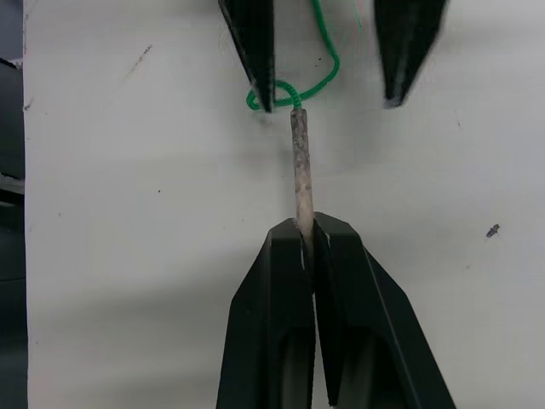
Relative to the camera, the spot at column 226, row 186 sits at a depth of 12.2 centimetres.
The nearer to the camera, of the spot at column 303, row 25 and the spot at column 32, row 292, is the spot at column 32, row 292.
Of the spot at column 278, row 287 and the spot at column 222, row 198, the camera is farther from the spot at column 222, row 198.
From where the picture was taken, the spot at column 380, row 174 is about 12.7 centimetres away.
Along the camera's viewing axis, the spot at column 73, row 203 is 11.6 centimetres out.
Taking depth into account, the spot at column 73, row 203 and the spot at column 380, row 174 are 11.2 centimetres apart.
